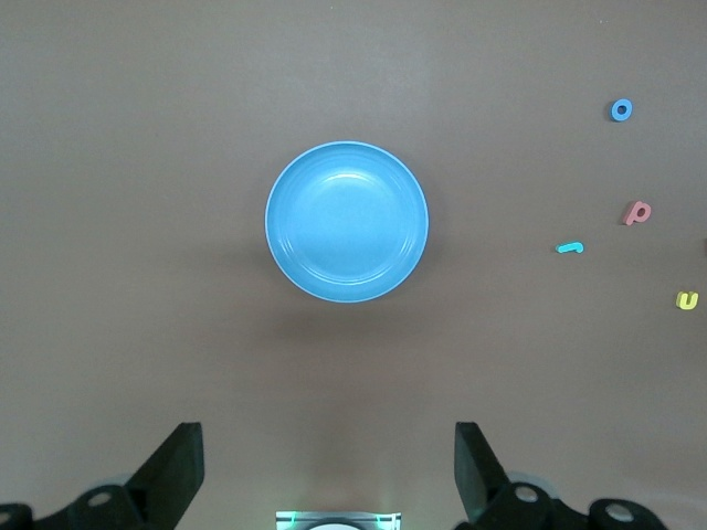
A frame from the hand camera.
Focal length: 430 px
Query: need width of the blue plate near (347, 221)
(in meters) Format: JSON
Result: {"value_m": 0.197}
